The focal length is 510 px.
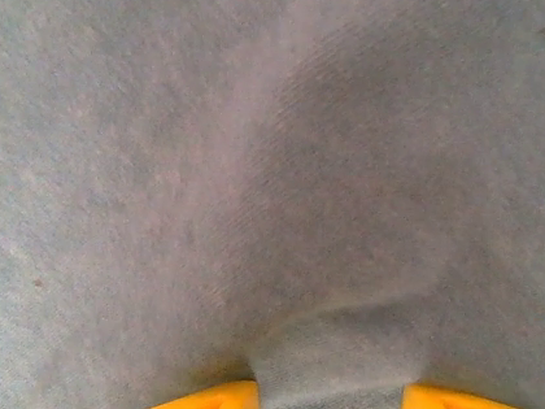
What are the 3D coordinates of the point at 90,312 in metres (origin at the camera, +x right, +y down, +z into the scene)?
(-0.035, 0.021, 0.104)

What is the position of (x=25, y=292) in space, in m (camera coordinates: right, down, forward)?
(-0.049, 0.018, 0.107)

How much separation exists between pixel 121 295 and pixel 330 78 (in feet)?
0.188

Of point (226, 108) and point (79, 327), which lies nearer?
point (226, 108)

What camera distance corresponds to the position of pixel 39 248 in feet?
0.334

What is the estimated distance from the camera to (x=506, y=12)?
66mm

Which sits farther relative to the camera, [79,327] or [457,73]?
[79,327]

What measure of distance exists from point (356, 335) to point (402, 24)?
0.169ft

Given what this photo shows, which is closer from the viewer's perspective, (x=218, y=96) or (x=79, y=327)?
(x=218, y=96)

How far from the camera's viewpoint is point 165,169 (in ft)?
0.290

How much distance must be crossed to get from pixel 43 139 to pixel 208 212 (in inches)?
1.26

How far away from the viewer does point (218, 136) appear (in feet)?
0.275

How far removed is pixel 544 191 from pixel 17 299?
101 millimetres

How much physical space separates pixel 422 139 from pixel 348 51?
0.056 ft

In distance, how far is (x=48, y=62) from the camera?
0.290 ft

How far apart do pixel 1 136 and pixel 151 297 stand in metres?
0.039

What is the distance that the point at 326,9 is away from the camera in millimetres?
73

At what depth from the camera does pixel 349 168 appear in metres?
0.079

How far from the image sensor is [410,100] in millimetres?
73

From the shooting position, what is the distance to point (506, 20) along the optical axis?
6.6 cm

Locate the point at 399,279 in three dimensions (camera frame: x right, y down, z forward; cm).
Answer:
(2.1, 1.3, 8.3)
